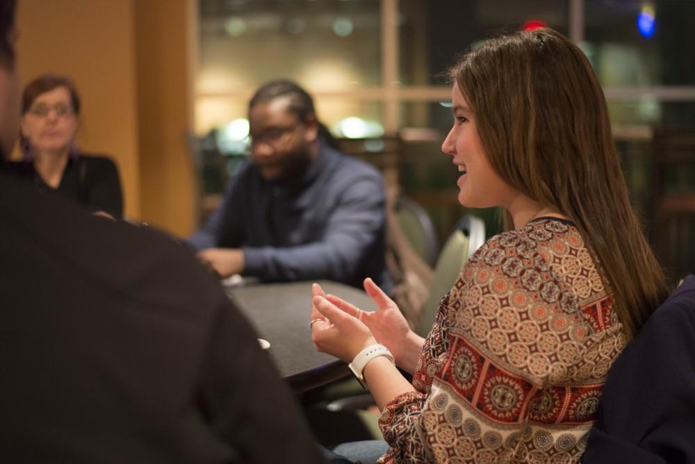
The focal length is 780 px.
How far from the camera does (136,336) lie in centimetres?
52

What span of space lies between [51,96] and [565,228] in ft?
7.91

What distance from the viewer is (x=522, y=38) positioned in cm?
113

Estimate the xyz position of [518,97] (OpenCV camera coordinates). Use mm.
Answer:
(239, -187, 1087)

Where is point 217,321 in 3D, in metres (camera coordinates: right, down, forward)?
(-0.09, 0.06, 0.55)

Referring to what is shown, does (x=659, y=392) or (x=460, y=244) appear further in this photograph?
(x=460, y=244)

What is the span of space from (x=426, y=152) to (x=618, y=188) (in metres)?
4.73

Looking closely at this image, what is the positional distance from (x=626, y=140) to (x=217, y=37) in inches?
125

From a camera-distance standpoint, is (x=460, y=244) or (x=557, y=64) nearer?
(x=557, y=64)

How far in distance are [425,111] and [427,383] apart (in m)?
4.91

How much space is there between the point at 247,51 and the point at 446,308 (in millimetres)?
4898

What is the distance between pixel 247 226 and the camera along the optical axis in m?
2.91

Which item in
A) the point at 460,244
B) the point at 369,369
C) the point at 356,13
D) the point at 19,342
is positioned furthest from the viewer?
the point at 356,13

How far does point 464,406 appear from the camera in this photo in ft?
3.20

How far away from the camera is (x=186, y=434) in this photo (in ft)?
1.68

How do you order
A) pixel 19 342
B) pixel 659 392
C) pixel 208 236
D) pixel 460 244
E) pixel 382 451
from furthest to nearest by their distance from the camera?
pixel 208 236 > pixel 460 244 > pixel 382 451 > pixel 659 392 > pixel 19 342

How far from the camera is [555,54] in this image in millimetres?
1103

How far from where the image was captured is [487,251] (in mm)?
1021

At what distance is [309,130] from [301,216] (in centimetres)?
32

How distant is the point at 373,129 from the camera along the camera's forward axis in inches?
232

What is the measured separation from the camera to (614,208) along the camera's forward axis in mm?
1106

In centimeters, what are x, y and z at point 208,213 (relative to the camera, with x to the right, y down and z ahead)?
(-96, -13, 539)

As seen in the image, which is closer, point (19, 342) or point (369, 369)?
point (19, 342)
